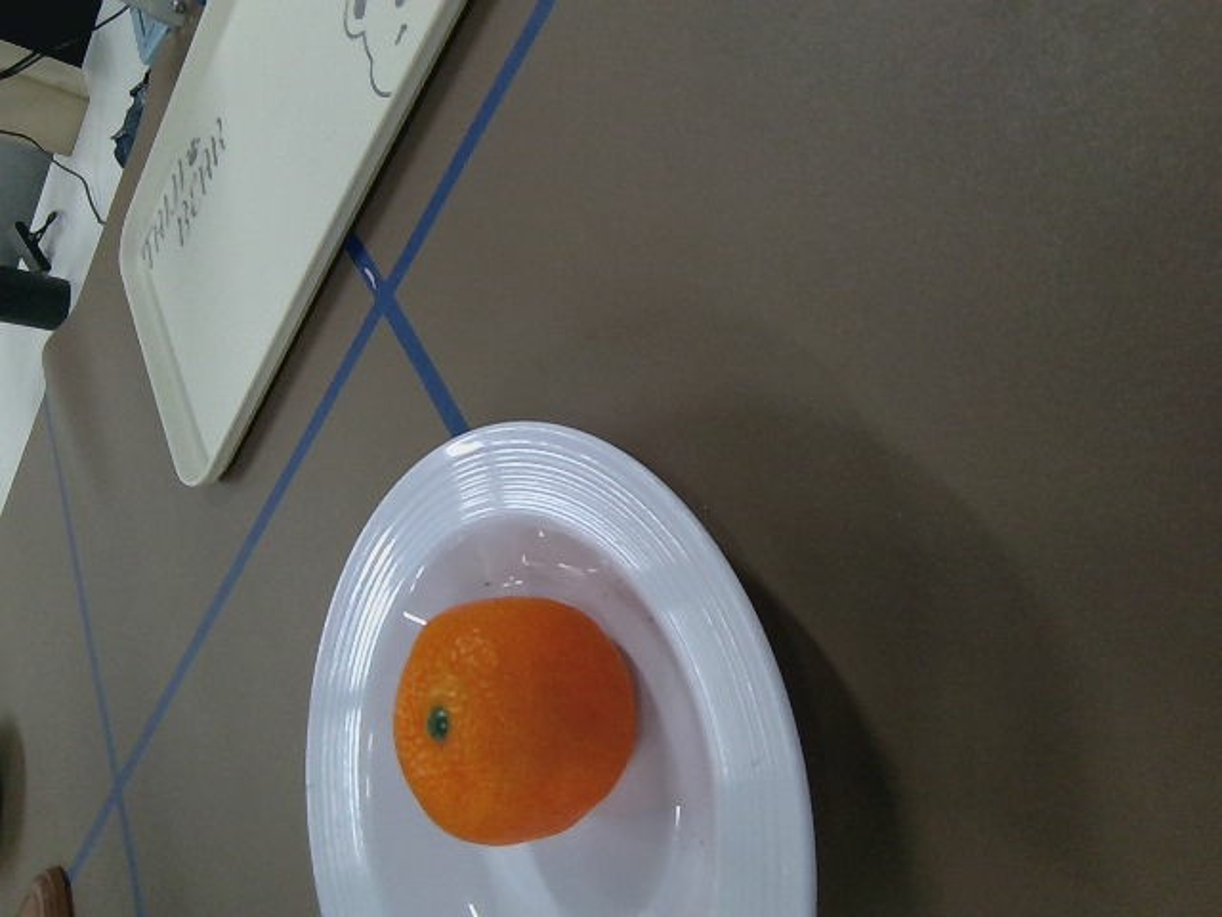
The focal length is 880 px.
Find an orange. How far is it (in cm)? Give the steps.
Location: (516, 702)
Opposite edges: (514, 598), (514, 841)
Size in the image = 841 - 598 = 243 px
Actual size ≈ 6.5 cm
Distance from the camera = focal length · actual size / size in the image = 880 · 6.5 / 243 = 23.5 cm
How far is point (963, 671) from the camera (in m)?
0.21
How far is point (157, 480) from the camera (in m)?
0.58
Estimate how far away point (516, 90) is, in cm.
35.1
